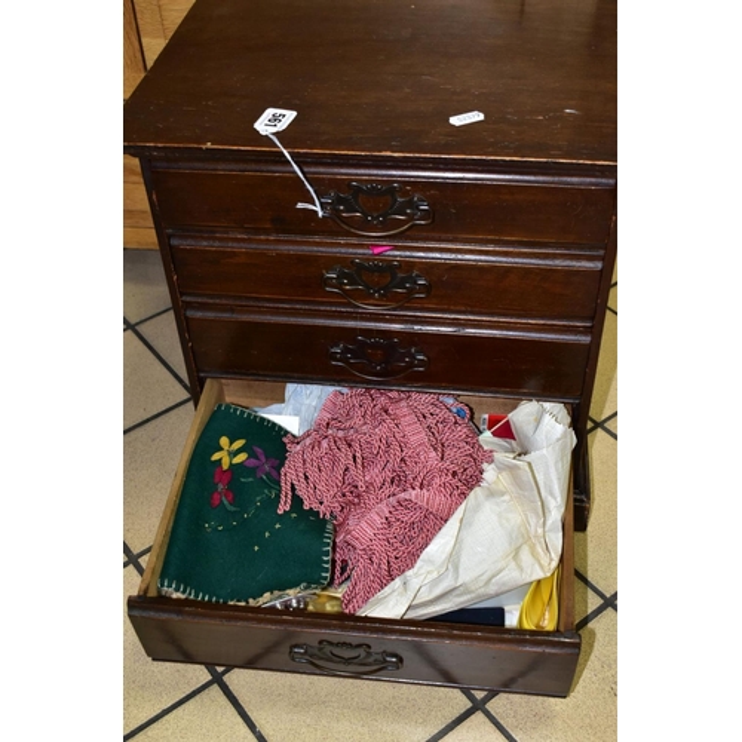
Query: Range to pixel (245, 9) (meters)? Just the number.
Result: 1.477
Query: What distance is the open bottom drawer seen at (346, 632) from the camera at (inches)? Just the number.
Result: 51.4
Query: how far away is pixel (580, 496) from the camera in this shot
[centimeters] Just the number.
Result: 156.0
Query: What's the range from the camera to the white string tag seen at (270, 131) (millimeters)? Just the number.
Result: 1310
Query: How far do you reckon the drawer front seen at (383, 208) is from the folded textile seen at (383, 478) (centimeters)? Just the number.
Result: 29.0
